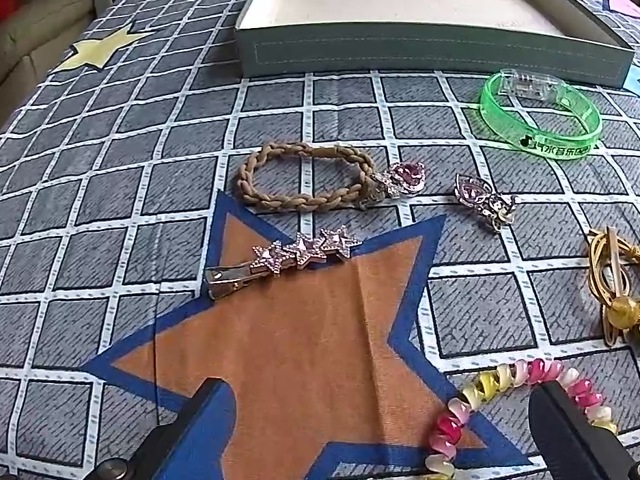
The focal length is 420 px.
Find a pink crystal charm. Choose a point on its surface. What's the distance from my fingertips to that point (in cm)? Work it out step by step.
Where the fingertips would meet: at (378, 379), depth ≈ 13.1 cm
Pink crystal charm: at (480, 198), depth ≈ 18.4 cm
Forward = object depth − fingertip depth = 18.4 − 13.1 = 5.3 cm
Right of the fingertips ≈ 4.6 cm
Down from the fingertips ≈ -6.7 cm
Straight-line distance = √(forward² + right² + down²) = √(5.3² + 4.6² + (-6.7)²) = 9.7 cm
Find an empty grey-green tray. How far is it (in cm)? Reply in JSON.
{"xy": [430, 41], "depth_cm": 24.0}
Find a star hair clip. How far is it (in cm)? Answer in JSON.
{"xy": [282, 260], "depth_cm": 15.7}
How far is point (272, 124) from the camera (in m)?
0.22
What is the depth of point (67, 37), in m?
0.85
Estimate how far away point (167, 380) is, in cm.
13.3
